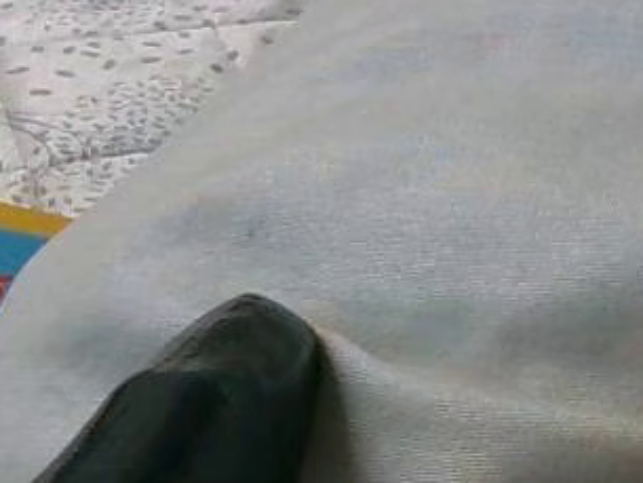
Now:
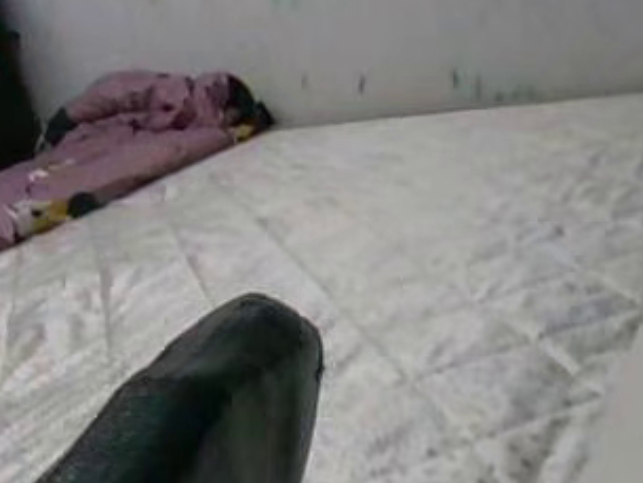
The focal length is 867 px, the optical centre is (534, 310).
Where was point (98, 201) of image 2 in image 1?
out of view
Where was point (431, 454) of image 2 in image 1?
[159, 27]
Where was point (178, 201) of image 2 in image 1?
out of view
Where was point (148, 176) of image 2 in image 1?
out of view
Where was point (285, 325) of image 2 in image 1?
on the gripper
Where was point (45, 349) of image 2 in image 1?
out of view
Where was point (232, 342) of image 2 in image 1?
on the gripper
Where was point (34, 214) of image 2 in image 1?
out of view
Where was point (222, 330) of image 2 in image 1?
on the gripper
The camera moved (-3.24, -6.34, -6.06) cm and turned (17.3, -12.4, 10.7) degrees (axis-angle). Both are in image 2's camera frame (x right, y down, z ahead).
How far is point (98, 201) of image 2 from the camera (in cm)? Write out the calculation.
In image 1: out of view, so can't triangulate
Depth ≈ 133.0 cm
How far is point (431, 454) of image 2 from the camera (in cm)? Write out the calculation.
In image 1: (159, 27)
Lens distortion: small
With the camera's turn undone = (159, 27) rotated by (-17.3, 12.4, -10.7) degrees = (358, 356)
Shift in y = 356 - 454 = -98 px
Pixels from centre = 356 - 310 = 46 px
Depth = (focal length · move down - pixels from centre · move ahead) / shift = (867 · (-6.34) - 46 · (-6.06)) / (-98) = (-5496.78 - (-278.76)) / (-98) = -5218.02 / (-98) = 53.2 cm
